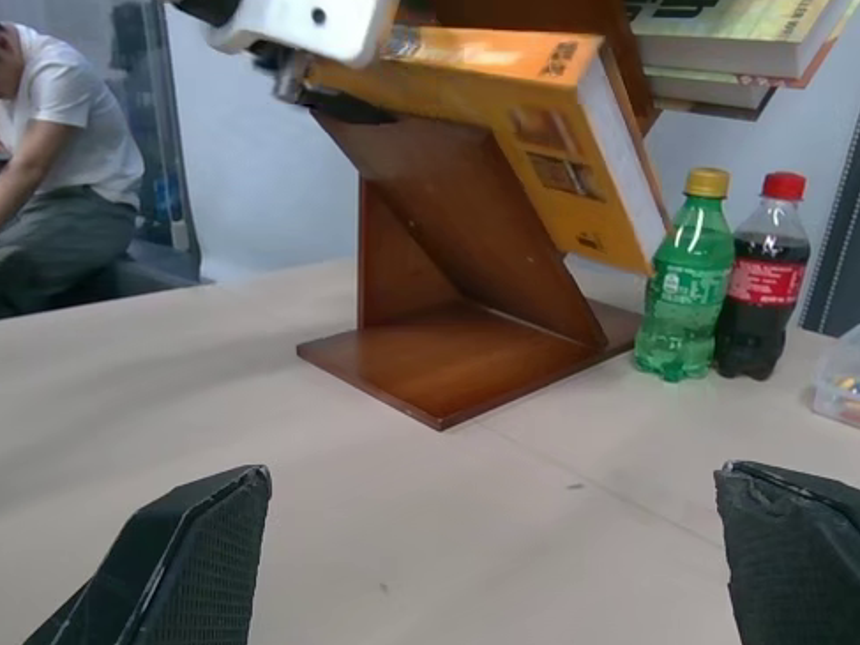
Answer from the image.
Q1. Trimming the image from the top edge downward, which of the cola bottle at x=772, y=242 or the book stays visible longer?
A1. the cola bottle

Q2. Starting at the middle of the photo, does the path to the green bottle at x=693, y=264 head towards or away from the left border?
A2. away from

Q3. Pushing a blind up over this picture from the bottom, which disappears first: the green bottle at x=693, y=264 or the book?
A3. the green bottle

